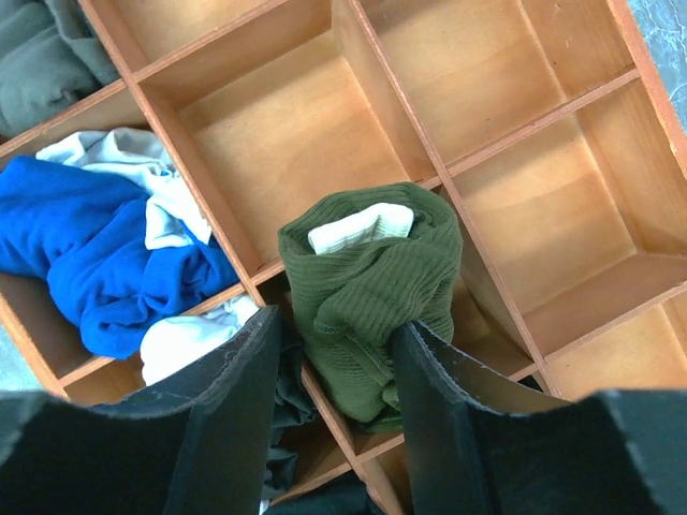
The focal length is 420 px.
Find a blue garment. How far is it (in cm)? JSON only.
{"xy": [72, 222], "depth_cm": 15.1}
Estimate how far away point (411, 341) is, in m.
0.110
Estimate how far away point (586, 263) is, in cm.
20.7
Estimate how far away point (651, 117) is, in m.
0.159
